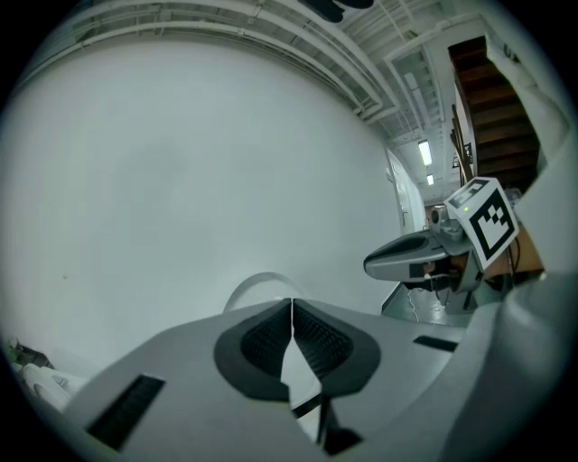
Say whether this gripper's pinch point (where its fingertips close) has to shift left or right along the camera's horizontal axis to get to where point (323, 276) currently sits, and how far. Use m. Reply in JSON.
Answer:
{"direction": "right", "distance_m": 0.159}

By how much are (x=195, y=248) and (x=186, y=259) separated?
42 millimetres

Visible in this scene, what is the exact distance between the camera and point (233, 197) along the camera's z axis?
0.436 metres

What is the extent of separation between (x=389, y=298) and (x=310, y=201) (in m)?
1.311

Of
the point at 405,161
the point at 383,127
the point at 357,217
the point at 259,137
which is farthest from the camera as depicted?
the point at 405,161

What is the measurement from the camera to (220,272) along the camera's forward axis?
386 millimetres

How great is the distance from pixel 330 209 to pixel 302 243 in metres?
0.268

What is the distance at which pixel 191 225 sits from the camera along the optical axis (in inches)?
14.10

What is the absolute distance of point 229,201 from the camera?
1.404ft

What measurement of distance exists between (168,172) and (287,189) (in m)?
0.439

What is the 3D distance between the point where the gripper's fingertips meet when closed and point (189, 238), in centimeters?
38.7

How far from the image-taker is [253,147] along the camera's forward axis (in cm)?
49.3

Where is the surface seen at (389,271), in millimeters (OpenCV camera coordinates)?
(118, 46, 134)

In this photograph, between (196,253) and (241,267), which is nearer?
(196,253)

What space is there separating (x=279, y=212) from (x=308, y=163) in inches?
12.90

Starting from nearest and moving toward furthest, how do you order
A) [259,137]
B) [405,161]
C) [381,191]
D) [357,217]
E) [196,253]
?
[196,253], [259,137], [357,217], [381,191], [405,161]

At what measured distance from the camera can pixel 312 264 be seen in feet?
1.893

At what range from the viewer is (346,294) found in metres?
0.699

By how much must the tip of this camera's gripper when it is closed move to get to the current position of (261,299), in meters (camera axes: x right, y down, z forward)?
(-0.093, 0.163, 0.294)

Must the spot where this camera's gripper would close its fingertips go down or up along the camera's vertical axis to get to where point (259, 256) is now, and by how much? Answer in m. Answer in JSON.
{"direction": "down", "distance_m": 0.034}

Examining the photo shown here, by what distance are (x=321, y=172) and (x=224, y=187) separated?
0.502m

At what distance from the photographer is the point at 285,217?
1.757 feet

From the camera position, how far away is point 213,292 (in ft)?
1.198

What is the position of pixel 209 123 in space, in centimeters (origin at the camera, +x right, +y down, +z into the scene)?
(-30.4, -42.2, 40.3)

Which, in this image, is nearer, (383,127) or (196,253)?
(196,253)

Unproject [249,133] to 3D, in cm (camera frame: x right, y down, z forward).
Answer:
(-16.2, -41.6, 49.0)

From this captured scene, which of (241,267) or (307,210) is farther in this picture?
(307,210)
